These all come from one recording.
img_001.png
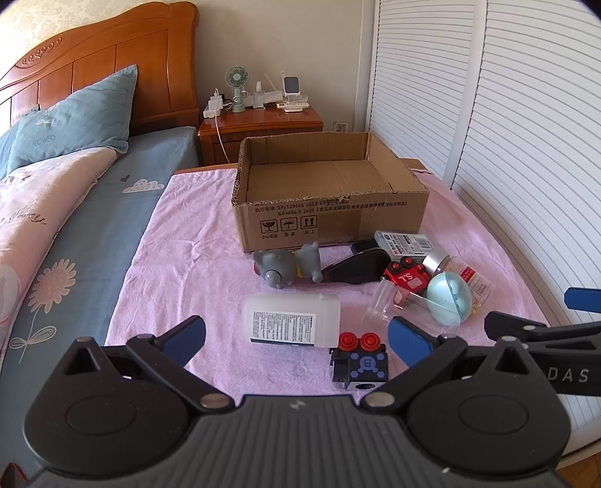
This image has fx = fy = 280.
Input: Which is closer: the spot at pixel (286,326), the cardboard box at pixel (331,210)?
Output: the spot at pixel (286,326)
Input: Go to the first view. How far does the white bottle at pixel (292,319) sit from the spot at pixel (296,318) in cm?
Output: approximately 0.4 centimeters
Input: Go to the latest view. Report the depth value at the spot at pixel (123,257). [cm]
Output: approximately 47.8 centimeters
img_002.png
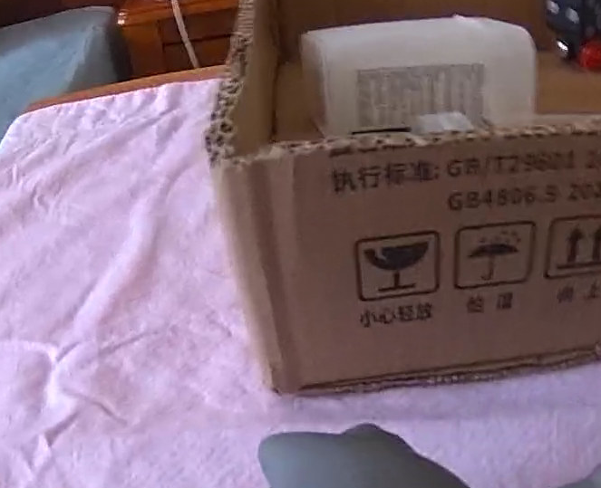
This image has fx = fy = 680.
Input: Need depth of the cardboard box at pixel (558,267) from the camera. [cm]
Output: approximately 16.3 centimeters
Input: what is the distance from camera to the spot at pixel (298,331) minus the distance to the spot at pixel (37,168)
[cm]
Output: approximately -16.5 centimeters
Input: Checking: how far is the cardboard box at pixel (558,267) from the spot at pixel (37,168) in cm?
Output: approximately 27.0 centimeters
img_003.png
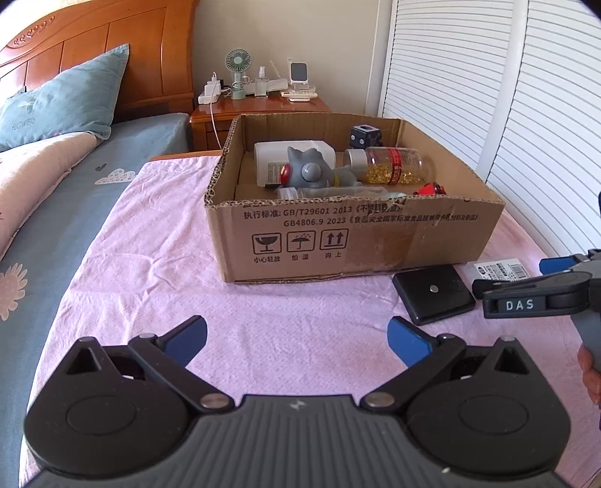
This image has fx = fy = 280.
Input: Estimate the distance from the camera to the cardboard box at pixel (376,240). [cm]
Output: approximately 20.5 centimeters
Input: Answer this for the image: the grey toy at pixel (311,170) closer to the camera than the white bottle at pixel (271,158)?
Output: yes
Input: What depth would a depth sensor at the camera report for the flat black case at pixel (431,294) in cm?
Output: approximately 20.9 centimeters
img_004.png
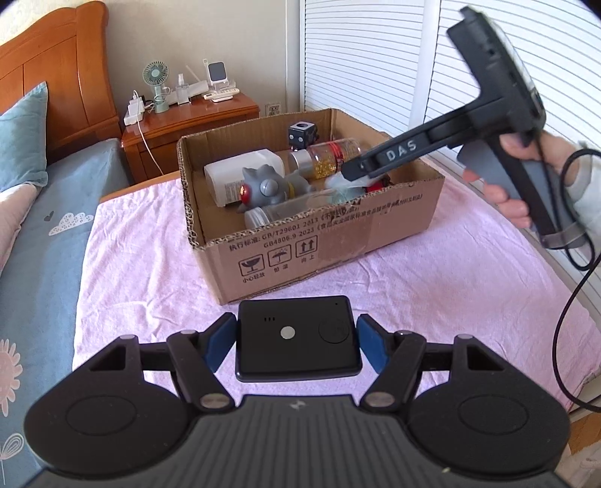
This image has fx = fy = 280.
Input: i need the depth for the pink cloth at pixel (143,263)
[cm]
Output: approximately 28.2 centimeters
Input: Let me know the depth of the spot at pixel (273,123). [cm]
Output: approximately 39.4 centimeters
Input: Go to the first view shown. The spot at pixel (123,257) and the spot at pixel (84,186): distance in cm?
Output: approximately 38.7 centimeters
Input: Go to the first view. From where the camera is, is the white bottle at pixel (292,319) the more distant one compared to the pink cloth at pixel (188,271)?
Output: no
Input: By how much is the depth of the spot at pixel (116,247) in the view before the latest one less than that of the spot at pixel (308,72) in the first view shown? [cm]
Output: 92.1 centimeters
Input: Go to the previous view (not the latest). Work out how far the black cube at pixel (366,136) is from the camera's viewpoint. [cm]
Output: approximately 34.0 centimeters
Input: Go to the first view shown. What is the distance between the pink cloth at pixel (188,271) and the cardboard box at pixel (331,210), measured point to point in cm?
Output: approximately 19.4 centimeters
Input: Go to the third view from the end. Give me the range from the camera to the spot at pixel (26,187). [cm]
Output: approximately 31.7 centimeters
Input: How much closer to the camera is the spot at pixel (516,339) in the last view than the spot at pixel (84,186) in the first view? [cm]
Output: 43.9 centimeters
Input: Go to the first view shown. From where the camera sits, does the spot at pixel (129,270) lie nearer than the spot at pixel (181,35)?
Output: yes
